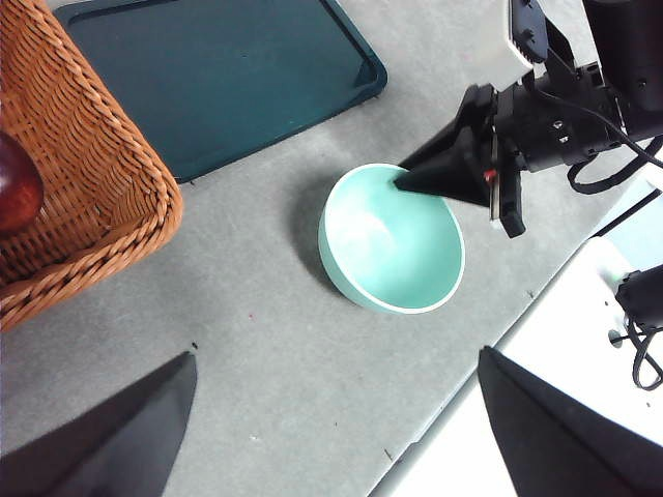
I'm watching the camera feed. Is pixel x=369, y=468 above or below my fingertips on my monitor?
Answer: below
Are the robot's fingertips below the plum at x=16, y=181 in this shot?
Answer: yes
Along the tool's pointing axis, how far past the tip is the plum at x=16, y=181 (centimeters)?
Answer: 13.9
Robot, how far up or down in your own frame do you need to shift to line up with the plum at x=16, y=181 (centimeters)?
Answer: up by 1.8
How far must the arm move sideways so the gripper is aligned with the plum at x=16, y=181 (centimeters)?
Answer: left by 17.0
